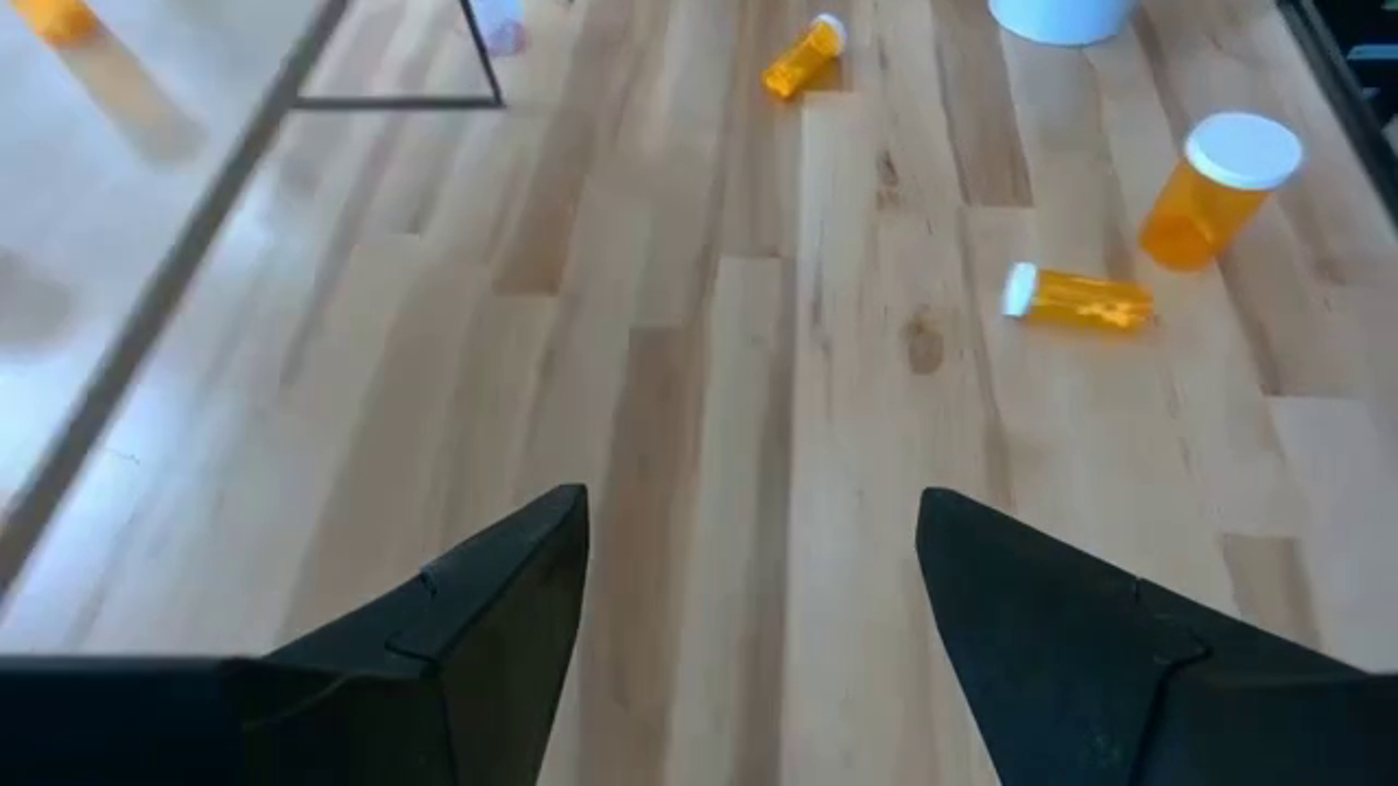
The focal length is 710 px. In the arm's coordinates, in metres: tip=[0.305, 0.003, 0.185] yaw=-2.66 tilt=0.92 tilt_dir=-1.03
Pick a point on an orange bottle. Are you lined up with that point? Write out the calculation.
Orange bottle: at (1239, 162)
Going straight down, the gripper lands at: (772, 721)
Error right in the picture ≈ 0.228 m
Error up in the picture ≈ 0.225 m
Picture right, in the arm's axes = (cos(yaw), sin(yaw)) = (cos(-2.66), sin(-2.66)) = (-0.886, -0.463)
Picture up, in the arm's axes = (-sin(yaw), cos(yaw)) = (0.463, -0.886)
Move = error right × picture right + error up × picture up = 0.228 × (-0.886, -0.463) + 0.225 × (0.463, -0.886) = (-0.098, -0.305) m
New position = tip + move = (0.305, 0.003) + (-0.098, -0.305) = (0.207, -0.302) m
Distance to move = √((-0.098)² + (-0.305)²) = 0.320 m
Lined up (within 0.02 m)? 0.320 ≥ 0.02, so no
